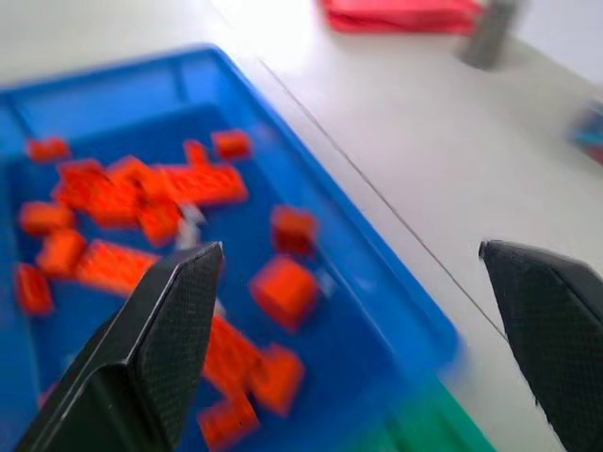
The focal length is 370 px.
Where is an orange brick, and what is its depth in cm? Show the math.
Pixel: (40, 217)
Edges: (48, 202), (48, 233)
Apparent size = 233 - 202 = 31 px
True size ≈ 2.4 cm
Depth = focal length × true size / apparent size = 370 × 2.4 / 31 = 28.6 cm
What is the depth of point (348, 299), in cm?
25.6
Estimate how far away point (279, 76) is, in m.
0.45
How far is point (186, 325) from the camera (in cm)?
7.6
